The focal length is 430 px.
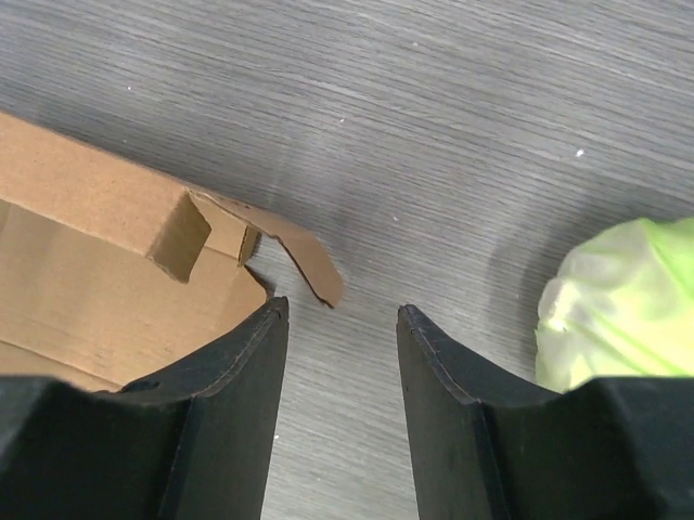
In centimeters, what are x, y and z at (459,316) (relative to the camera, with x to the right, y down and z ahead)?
(5.4, 2.8, 20.7)

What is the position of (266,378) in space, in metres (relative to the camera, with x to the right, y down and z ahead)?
(-0.022, 0.032, 0.115)

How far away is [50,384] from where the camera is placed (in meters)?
0.038

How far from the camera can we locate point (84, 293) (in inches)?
8.54

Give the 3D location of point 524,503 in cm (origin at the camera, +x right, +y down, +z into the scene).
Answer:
(2.2, 3.0, 5.2)

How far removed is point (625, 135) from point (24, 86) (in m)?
0.293

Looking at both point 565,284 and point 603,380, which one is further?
point 565,284

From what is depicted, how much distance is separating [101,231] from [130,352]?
0.380ft

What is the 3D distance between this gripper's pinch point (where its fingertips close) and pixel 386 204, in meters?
0.074

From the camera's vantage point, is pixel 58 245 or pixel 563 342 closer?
pixel 563 342

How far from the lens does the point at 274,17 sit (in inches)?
7.90

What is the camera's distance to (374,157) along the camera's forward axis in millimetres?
203

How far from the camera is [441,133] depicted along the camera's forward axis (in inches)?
7.89

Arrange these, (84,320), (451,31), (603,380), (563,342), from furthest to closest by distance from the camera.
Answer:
1. (84,320)
2. (451,31)
3. (563,342)
4. (603,380)

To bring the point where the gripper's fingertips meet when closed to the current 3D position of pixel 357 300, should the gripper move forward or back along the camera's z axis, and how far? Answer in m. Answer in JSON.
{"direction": "forward", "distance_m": 0.060}

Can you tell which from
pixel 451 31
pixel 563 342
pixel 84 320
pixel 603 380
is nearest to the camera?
pixel 603 380

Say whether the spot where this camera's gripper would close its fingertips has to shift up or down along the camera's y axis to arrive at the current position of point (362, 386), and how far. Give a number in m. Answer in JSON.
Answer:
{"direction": "down", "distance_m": 0.046}

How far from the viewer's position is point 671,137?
0.636 ft

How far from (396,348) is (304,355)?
0.046 m

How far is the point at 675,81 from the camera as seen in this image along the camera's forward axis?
192 mm

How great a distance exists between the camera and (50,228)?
0.215 m

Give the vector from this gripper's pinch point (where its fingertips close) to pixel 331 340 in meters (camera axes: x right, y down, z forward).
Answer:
(-0.006, 0.023, 0.063)

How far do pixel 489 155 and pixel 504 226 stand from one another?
3.5cm

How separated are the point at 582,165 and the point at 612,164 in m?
0.013

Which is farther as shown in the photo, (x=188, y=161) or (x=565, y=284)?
(x=188, y=161)

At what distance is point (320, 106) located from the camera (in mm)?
203

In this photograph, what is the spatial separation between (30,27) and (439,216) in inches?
8.71
